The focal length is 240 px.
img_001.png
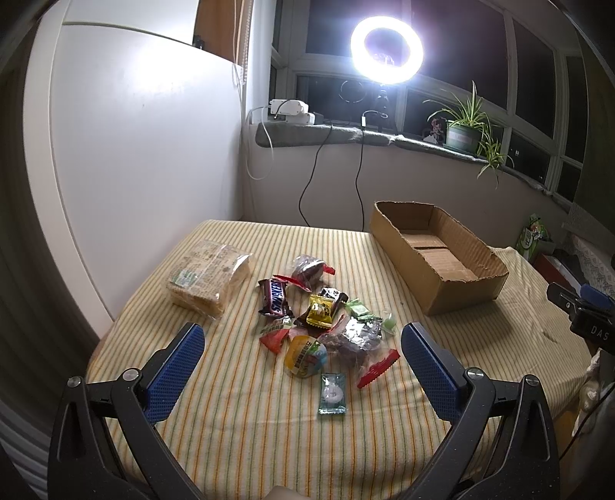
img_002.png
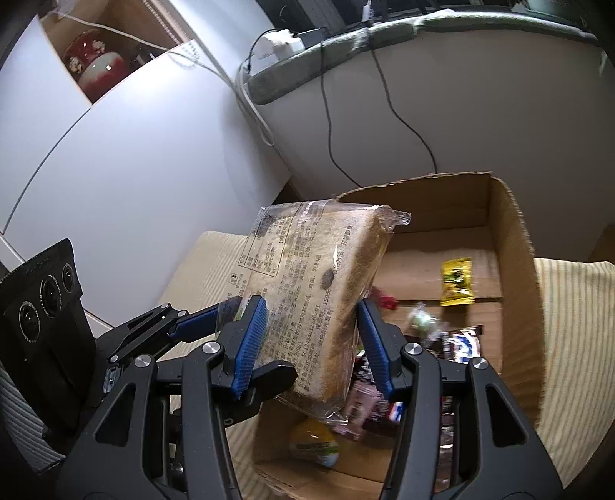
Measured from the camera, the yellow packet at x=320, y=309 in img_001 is 251 millimeters away.
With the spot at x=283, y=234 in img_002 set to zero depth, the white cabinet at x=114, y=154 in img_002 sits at 189 millimeters.
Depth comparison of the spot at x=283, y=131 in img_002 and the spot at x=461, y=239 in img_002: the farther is the spot at x=283, y=131 in img_002.
